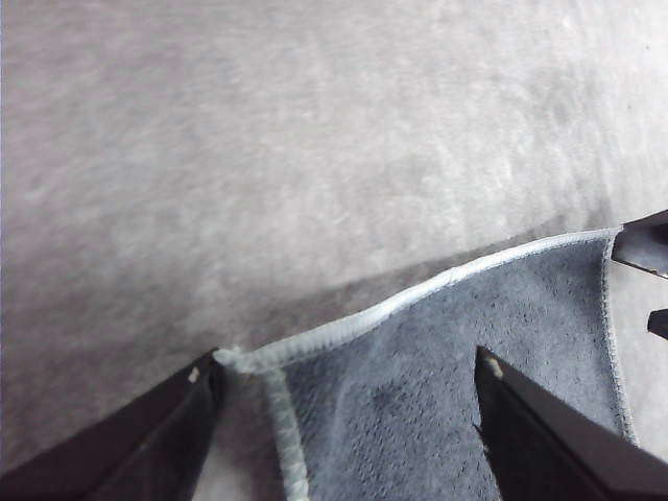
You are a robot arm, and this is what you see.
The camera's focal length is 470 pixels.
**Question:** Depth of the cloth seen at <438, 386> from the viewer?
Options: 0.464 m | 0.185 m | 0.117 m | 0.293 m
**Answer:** 0.185 m

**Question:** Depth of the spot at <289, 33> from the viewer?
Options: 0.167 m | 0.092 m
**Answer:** 0.167 m

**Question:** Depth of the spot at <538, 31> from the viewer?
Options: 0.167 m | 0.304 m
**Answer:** 0.304 m

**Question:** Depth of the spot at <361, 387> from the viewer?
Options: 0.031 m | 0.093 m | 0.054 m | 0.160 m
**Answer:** 0.160 m

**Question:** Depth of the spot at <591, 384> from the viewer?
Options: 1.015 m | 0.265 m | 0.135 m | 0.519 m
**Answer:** 0.265 m

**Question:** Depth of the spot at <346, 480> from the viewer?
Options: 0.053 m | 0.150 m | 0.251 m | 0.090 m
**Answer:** 0.150 m

